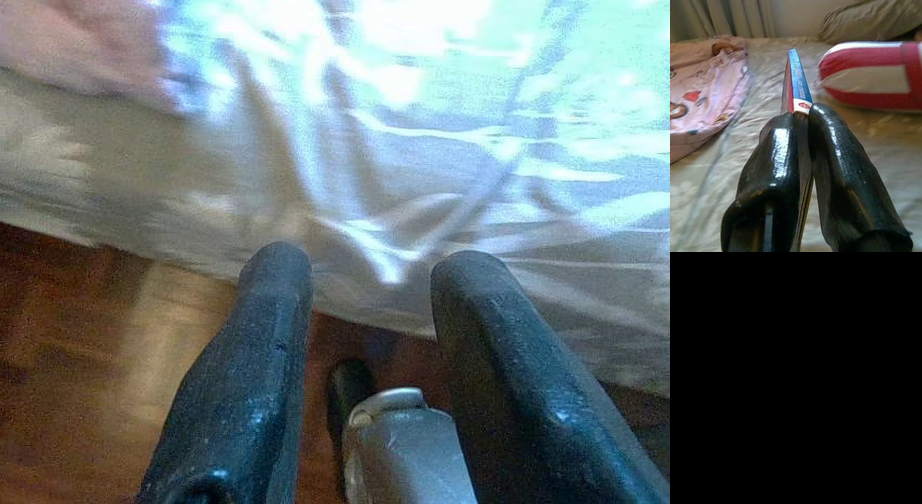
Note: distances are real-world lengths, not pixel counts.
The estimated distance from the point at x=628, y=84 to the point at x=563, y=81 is 1.6 inches.
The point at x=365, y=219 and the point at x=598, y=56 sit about 7.0 inches from each other.
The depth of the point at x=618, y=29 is 10.7 inches.
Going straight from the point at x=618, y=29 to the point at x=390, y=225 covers 7.5 inches.
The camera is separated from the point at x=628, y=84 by 10.6 inches.
